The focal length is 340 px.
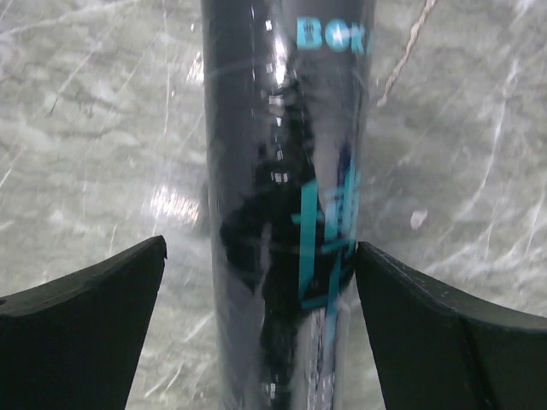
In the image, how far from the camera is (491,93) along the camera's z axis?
0.547 feet

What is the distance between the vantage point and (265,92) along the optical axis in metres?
0.11

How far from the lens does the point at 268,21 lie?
0.336 ft

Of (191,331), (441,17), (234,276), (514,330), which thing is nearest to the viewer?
(514,330)

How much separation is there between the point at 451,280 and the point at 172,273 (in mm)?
166

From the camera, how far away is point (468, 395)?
0.07 meters

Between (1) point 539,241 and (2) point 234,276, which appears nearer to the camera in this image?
(2) point 234,276

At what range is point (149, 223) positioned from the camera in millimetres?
193

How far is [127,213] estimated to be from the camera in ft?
0.63

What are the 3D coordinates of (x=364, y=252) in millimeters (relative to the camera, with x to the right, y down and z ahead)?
(37, 18, 134)

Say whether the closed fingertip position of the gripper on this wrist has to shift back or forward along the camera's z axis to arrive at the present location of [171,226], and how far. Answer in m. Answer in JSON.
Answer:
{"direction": "forward", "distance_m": 0.043}

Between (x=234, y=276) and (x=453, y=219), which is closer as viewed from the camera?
(x=234, y=276)

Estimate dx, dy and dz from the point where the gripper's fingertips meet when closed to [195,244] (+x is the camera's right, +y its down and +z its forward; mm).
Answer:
(-39, 4, 46)

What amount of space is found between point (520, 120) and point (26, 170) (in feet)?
0.88

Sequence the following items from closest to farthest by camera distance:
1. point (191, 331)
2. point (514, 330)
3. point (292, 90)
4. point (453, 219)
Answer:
point (514, 330), point (292, 90), point (453, 219), point (191, 331)

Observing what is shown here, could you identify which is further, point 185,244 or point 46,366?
point 185,244

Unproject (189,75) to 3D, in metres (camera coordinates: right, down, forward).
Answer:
(-0.042, -0.067, 0.169)

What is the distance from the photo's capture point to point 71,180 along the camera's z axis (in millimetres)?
187

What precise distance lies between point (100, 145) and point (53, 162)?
3.0 cm

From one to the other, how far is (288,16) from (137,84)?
10.2 cm

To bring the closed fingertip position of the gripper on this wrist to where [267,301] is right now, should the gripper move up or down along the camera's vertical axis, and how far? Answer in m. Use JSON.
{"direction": "down", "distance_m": 0.018}

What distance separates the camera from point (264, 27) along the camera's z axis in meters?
0.10

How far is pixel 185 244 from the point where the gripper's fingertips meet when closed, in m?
0.07

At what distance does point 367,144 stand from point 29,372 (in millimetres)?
161

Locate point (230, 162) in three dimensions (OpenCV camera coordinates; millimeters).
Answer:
(-15, -16, 120)

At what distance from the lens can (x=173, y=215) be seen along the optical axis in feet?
0.63

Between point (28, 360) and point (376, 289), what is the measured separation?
0.330ft
